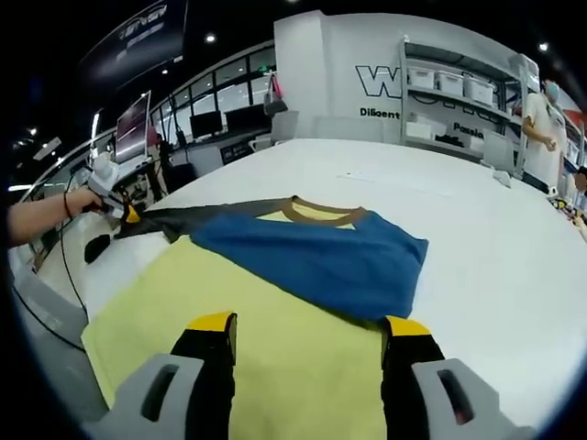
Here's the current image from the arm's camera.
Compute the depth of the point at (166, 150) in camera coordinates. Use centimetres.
233.9 cm

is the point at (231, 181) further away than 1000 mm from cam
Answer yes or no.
no

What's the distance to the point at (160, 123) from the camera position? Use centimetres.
359.0 cm

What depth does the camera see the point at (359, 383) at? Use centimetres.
10.3 cm

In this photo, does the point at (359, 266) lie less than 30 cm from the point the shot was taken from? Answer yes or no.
yes

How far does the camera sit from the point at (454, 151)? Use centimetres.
158.3 cm

